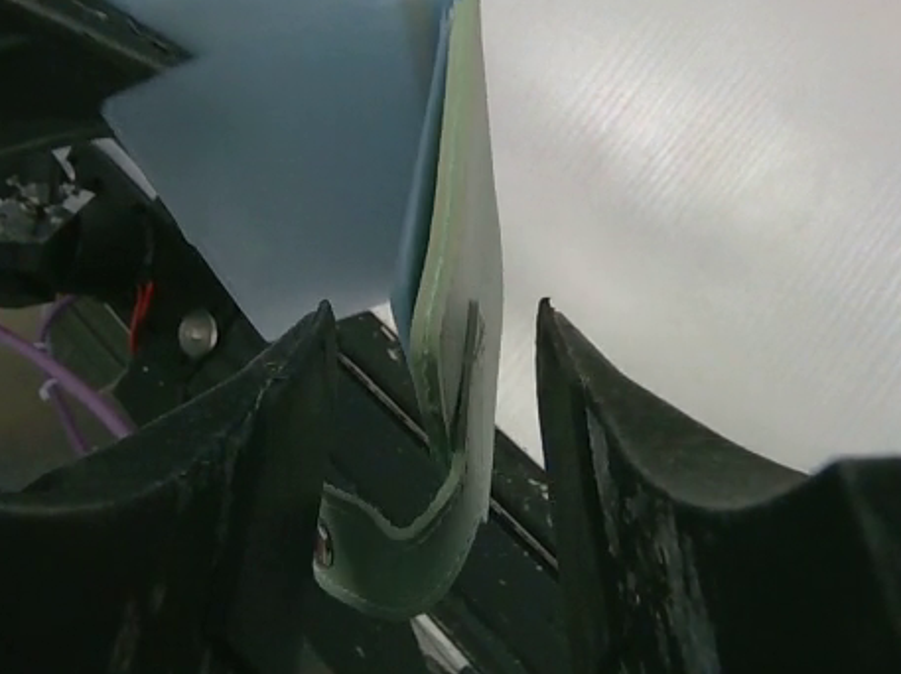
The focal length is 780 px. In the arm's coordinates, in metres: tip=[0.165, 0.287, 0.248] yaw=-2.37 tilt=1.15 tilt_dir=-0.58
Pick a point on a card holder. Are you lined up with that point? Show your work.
Card holder: at (314, 150)
Where the gripper would land if lowered straight down: (677, 371)
Offset right in the picture: about -0.025 m
Offset up in the picture: about 0.039 m
Picture right, in the arm's axes = (cos(yaw), sin(yaw)) = (cos(-2.37), sin(-2.37)) = (-0.717, -0.697)
Picture up, in the arm's axes = (-sin(yaw), cos(yaw)) = (0.697, -0.717)
Move = offset right * picture right + offset up * picture up = -0.025 * (-0.717, -0.697) + 0.039 * (0.697, -0.717) = (0.045, -0.011) m
Target = tip + move = (0.165, 0.287) + (0.045, -0.011) = (0.210, 0.276) m
Length of the move = sqrt(0.045^2 + (-0.011)^2) = 0.046 m
Lined up (within 0.02 m)? 0.046 >= 0.02, so no
